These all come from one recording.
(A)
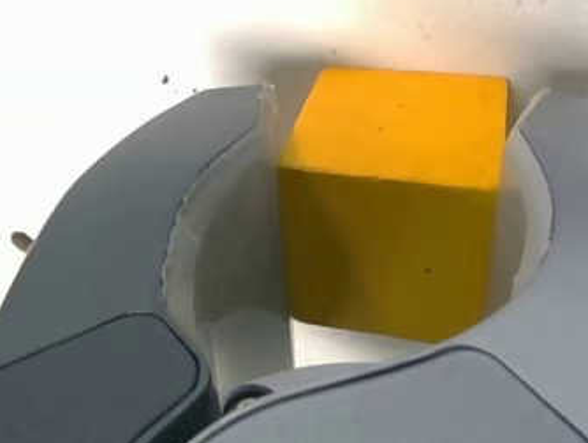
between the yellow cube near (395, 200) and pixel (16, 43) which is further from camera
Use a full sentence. Seen from the camera, of the yellow cube near (395, 200) and pixel (16, 43) the further one is pixel (16, 43).
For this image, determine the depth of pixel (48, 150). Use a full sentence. Pixel (48, 150) lies at roughly 191 millimeters from the camera.
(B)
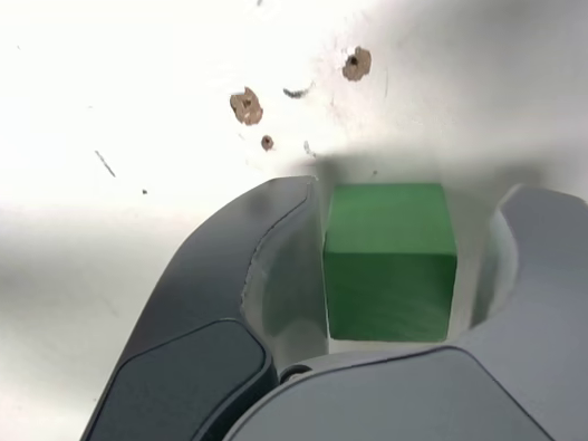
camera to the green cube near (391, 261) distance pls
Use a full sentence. In this image, the depth of the green cube near (391, 261) is roughly 118 millimeters.
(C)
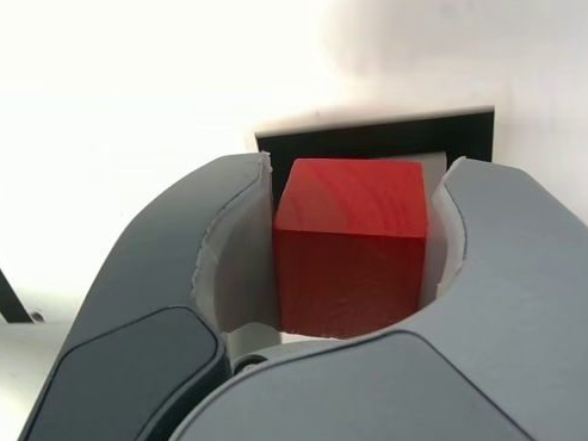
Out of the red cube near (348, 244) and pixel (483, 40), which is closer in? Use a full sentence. Comparing the red cube near (348, 244) and pixel (483, 40), the smaller distance from the camera belongs to the red cube near (348, 244).
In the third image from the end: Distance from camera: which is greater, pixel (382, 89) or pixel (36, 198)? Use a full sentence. Of the pair pixel (382, 89) and pixel (36, 198), the one farther out is pixel (36, 198).
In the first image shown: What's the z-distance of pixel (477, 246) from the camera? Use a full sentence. Along the camera's viewing axis, pixel (477, 246) is 120 millimeters out.
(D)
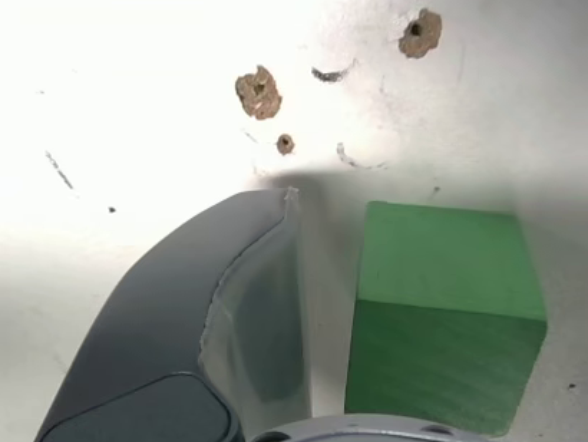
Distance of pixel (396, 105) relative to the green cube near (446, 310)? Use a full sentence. The vector from the green cube near (446, 310) to pixel (396, 105) has a length of 50 millimeters.
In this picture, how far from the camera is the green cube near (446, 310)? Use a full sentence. From the lens, the green cube near (446, 310) is about 111 millimeters away.
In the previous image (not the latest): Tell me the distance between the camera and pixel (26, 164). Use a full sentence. The picture puts pixel (26, 164) at a depth of 222 millimeters.
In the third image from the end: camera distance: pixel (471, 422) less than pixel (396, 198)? Yes.
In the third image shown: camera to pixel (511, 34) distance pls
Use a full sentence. Along the camera's viewing axis, pixel (511, 34) is 169 millimeters out.
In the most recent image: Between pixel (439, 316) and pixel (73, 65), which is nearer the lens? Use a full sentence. Weighing pixel (73, 65) against pixel (439, 316) for camera distance, the nearer is pixel (439, 316).
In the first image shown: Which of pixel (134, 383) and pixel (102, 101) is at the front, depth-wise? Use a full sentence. Between pixel (134, 383) and pixel (102, 101), the one more in the foreground is pixel (134, 383).
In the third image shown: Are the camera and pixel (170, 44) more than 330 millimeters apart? No.
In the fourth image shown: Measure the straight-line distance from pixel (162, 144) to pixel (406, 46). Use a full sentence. Between pixel (162, 144) and pixel (406, 46), the distance is 66 millimeters.
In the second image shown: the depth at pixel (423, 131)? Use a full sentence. The camera's distance to pixel (423, 131) comes out to 143 millimeters.
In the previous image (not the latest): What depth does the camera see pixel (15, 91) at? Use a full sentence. Seen from the camera, pixel (15, 91) lies at a depth of 201 millimeters.
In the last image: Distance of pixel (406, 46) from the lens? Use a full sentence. By my estimate, pixel (406, 46) is 124 millimeters from the camera.
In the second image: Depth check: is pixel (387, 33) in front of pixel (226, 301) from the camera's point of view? No.
